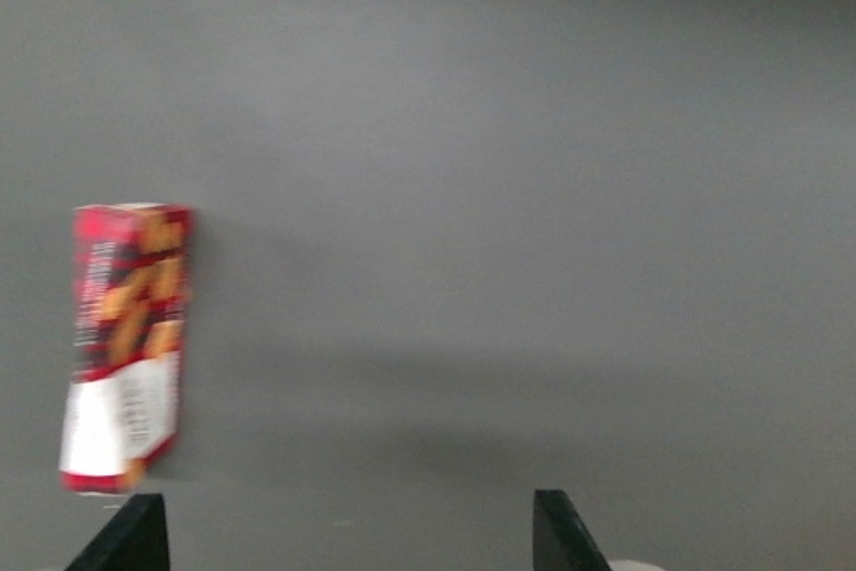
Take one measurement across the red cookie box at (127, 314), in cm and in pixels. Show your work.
True span ≈ 21.1 cm
Edge pixels: (116, 494), (134, 205)
Span in the image = √((134 − 116)² + (494 − 205)²) = 290 px
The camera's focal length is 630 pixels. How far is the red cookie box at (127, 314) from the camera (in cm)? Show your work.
Depth = focal length × true span / span in the image = 630 × 21.1 / 290 = 45.8 cm
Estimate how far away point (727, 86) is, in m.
0.506
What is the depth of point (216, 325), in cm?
54.1
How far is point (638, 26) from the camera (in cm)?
49.9
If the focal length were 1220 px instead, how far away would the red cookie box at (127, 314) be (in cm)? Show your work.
Depth = focal length × true span / span in the image = 1220 × 21.1 / 290 = 88.8 cm
